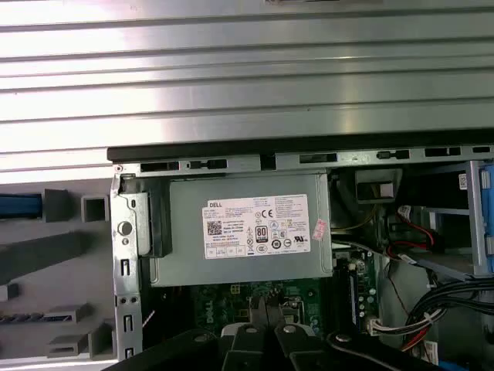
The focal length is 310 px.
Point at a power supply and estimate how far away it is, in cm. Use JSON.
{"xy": [247, 232], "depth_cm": 22.3}
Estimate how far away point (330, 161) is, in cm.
21.6
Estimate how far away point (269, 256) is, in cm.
22.3
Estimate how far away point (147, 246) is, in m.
0.21
